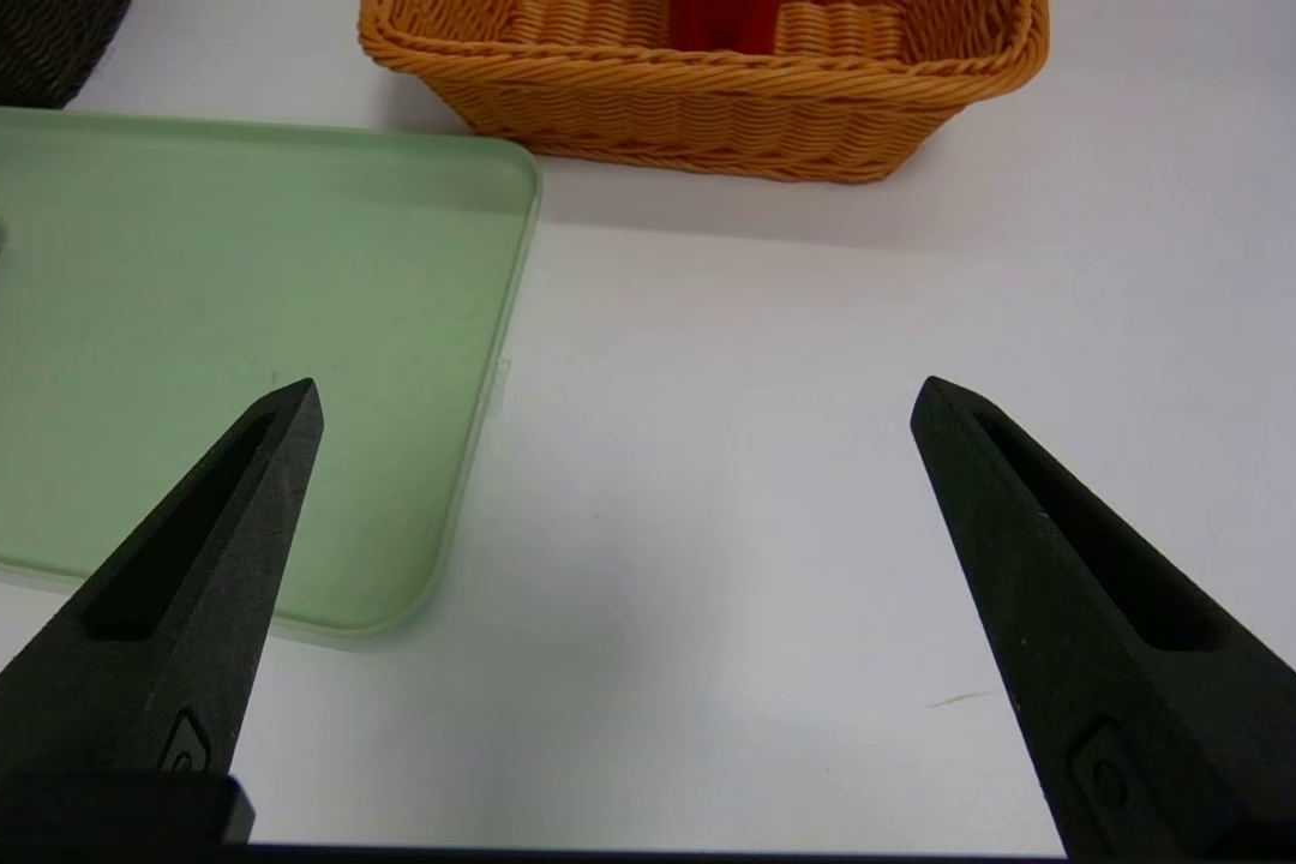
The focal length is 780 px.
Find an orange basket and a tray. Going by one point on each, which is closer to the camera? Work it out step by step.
Orange basket: at (559, 76), depth: about 33.2 cm
Tray: at (234, 259), depth: about 40.8 cm
Compare the depths: 33.2 < 40.8
Closer to the camera: orange basket
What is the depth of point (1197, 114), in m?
0.394
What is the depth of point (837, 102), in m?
0.323
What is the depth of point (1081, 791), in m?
0.076
